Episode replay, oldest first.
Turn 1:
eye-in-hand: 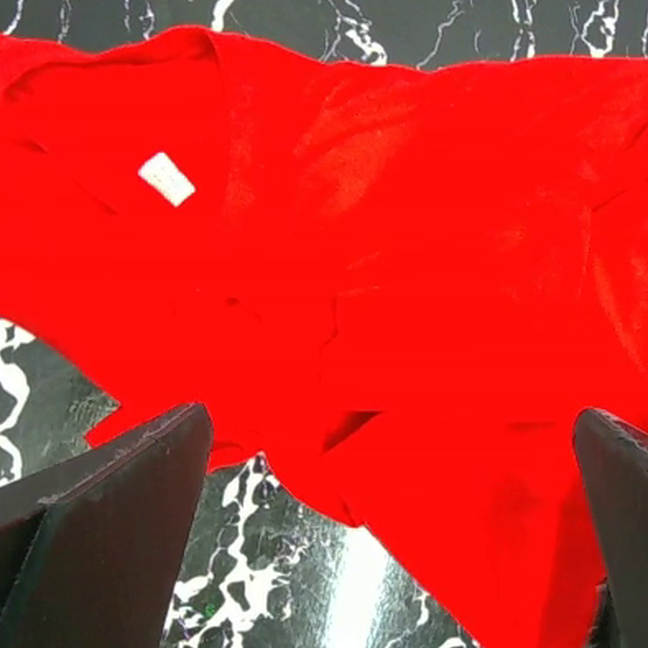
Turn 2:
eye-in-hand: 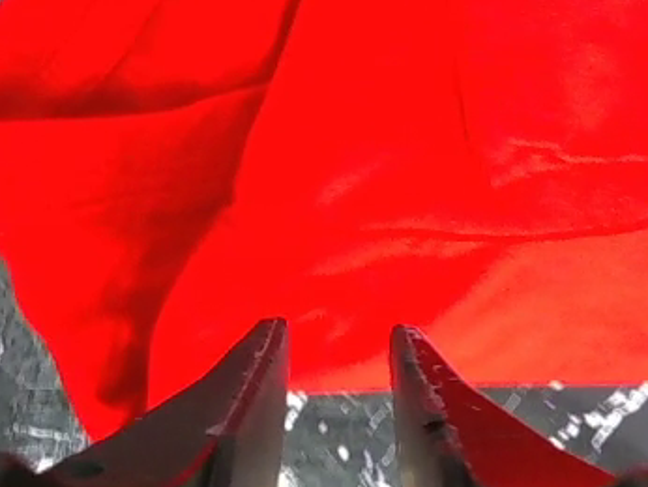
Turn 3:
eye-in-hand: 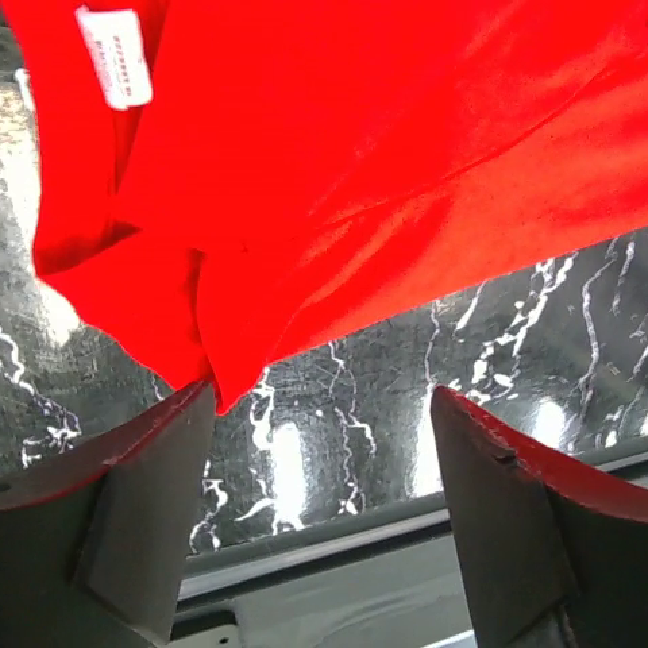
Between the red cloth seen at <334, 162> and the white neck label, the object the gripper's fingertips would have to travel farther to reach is the white neck label.
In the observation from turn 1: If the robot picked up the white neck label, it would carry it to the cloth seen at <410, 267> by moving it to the right in the frame.
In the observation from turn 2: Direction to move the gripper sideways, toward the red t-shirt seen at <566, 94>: right.
